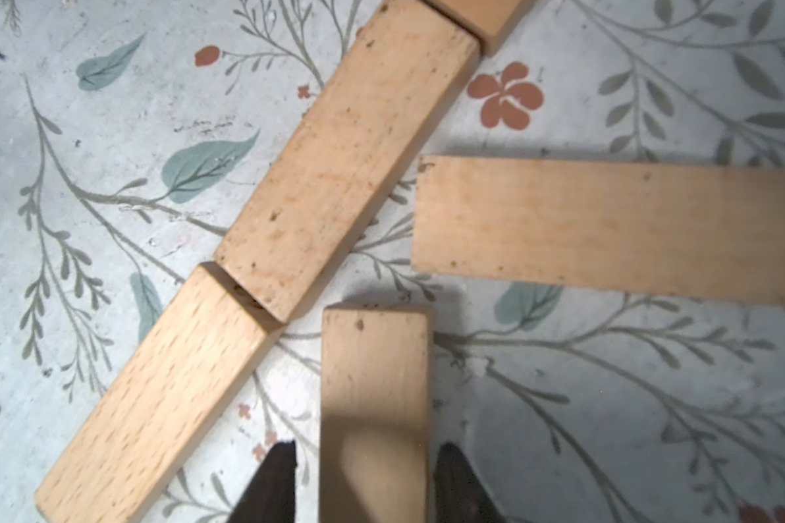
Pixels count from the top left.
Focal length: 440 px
Prompt: Aligning with the angled tan block at <210, 338>. Lateral correction? Vertical correction? Roughly is fine.
Response: left by 39 millimetres; up by 15 millimetres

Prompt: Based on the wrist camera image, which vertical direction must the end effector shift to point directly at the plain tan block at <407, 66>?
Response: up

Prompt: How far from the camera would you say the angled tan block at <210, 338> is? Roughly is fine.
Response: 107 millimetres

Prompt: How much further along its pointing direction must the tool tip go to reach the level of the plain tan block at <407, 66>? Roughly is fine.
Response: 42 millimetres

Prompt: Find the left/right offset of the plain tan block at <407, 66> relative to the tips of the gripper. Roughly is fine.
Response: right by 8 millimetres

